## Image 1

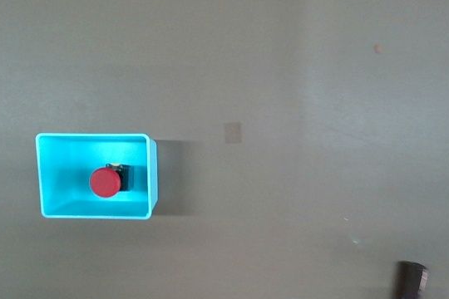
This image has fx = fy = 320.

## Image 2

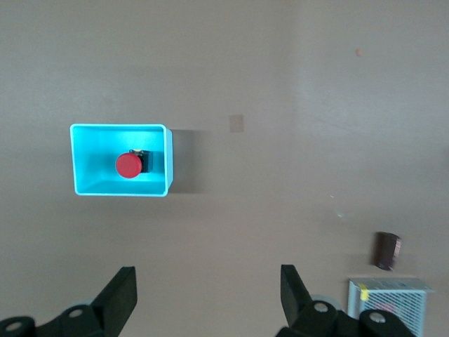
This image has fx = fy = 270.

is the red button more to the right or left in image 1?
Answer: Left.
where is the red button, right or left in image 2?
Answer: Left.
